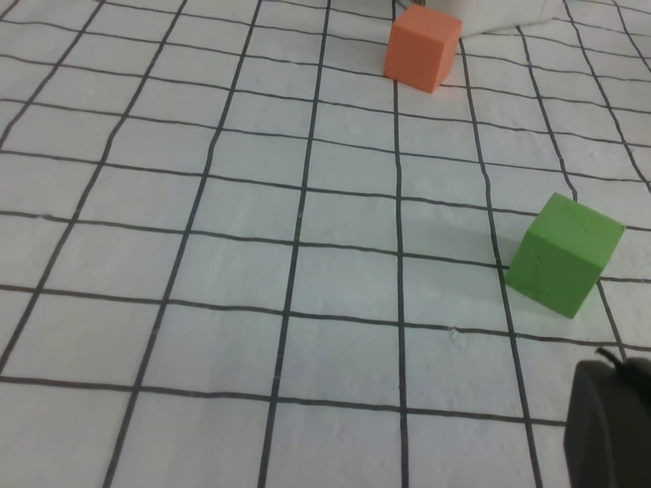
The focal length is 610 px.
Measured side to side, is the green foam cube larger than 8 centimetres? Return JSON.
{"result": false}
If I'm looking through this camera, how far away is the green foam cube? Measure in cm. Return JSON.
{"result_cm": 25.6}
